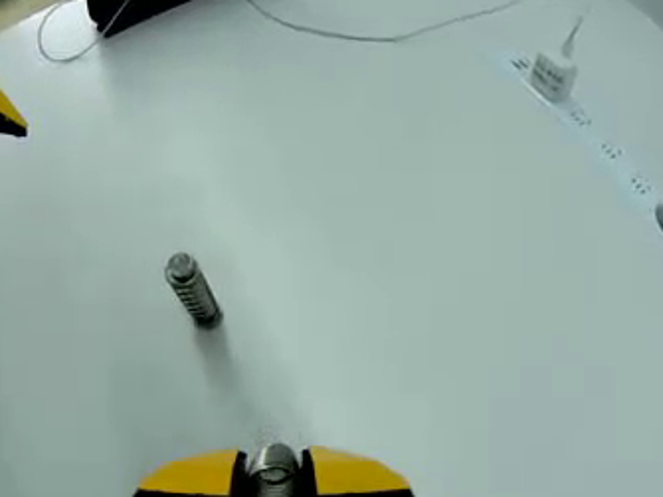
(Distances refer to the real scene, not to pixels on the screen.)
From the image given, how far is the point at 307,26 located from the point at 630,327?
15.13 inches

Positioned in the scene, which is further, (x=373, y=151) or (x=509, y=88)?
(x=509, y=88)

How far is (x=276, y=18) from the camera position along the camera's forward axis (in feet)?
1.271

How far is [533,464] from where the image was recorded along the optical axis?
7.07 inches

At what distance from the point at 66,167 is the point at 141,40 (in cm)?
18.9

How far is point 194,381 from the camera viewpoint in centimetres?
19.6

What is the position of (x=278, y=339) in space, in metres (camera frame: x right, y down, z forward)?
(-0.027, 0.047, 0.211)

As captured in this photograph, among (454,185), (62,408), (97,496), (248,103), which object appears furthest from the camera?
(248,103)

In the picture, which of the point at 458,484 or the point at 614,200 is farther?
the point at 614,200

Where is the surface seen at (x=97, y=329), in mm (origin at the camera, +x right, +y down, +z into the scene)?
(-131, 46, 206)

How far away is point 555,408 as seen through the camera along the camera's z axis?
7.68 inches

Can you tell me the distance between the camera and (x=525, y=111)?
323 millimetres

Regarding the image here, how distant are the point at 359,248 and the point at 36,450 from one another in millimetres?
219

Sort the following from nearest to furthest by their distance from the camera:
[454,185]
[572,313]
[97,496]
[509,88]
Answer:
[97,496], [572,313], [454,185], [509,88]

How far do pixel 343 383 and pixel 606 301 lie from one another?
0.182 m

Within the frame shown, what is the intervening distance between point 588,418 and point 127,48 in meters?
0.503

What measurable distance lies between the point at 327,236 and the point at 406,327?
0.232ft

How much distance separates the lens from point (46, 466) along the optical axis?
0.527 ft

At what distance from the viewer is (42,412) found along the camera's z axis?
0.176 metres

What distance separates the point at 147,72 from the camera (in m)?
0.336

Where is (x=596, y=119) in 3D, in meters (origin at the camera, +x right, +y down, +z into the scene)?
(0.261, -0.122, 0.331)

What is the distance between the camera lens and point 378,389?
0.657 feet
